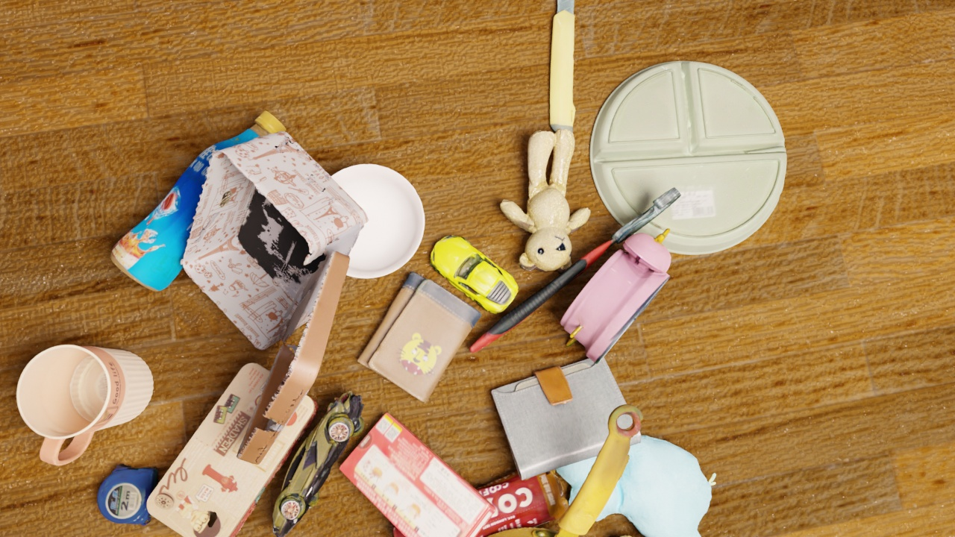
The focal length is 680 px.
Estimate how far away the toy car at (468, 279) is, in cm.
74.2
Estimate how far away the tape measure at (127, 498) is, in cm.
69.6
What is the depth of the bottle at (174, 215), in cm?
71.9
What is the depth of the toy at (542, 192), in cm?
73.9
